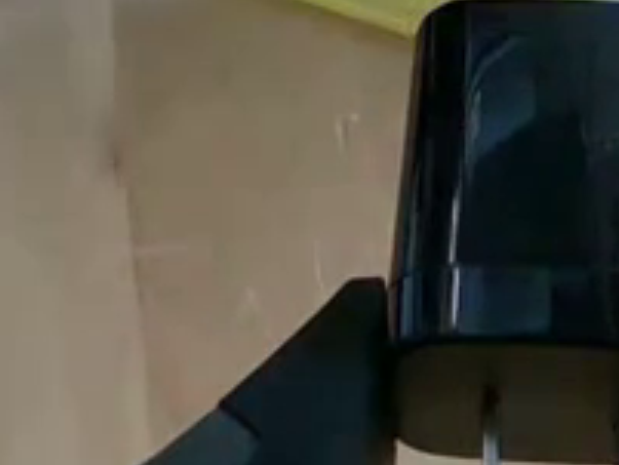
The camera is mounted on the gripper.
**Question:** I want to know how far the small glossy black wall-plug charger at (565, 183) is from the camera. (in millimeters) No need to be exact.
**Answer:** approximately 83 millimetres

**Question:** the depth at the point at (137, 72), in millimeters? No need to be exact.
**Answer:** approximately 234 millimetres

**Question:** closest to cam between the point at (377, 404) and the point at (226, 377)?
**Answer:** the point at (377, 404)

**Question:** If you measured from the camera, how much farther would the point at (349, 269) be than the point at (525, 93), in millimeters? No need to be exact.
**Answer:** approximately 118 millimetres

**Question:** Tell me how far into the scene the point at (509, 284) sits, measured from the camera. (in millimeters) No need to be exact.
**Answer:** approximately 80 millimetres

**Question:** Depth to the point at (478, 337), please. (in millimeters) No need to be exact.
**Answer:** approximately 79 millimetres

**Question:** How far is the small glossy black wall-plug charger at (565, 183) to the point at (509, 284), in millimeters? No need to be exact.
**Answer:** approximately 11 millimetres

